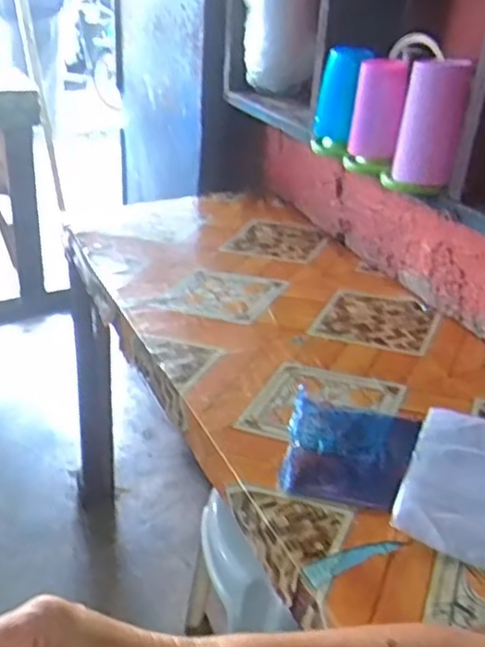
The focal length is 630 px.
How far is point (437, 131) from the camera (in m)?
0.684
